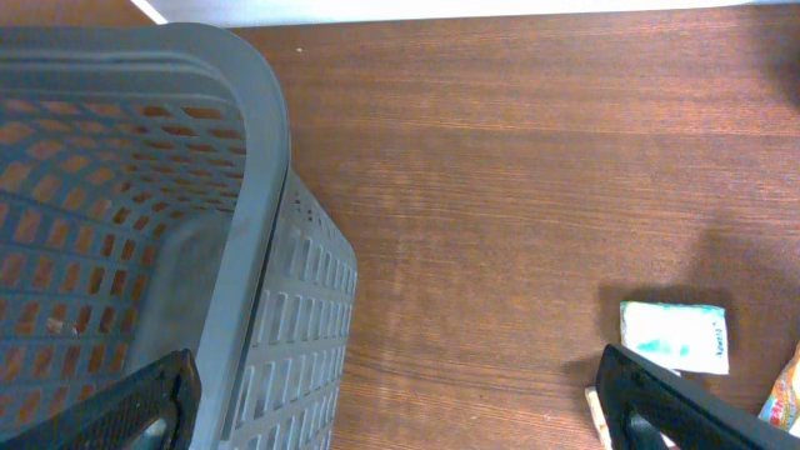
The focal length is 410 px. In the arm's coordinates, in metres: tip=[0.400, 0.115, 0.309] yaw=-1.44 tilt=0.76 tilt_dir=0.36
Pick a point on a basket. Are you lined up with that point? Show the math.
Basket: pixel (256, 163)
Where the gripper would land if lowered straight down: (467, 348)
Gap right in the picture: about -0.063 m
Gap up in the picture: about 0.072 m
Picture right, in the arm's axes = (cos(yaw), sin(yaw)) = (cos(-1.44), sin(-1.44)) = (0.130, -0.991)
Picture up, in the arm's axes = (-sin(yaw), cos(yaw)) = (0.991, 0.130)
Move = gap right * picture right + gap up * picture up = -0.063 * (0.130, -0.991) + 0.072 * (0.991, 0.130) = (0.063, 0.072) m
Goal = tip + move = (0.400, 0.115) + (0.063, 0.072) = (0.463, 0.187) m
Distance to move = sqrt(0.063^2 + 0.072^2) = 0.096 m
Lined up (within 0.02 m)? 0.096 >= 0.02, so no
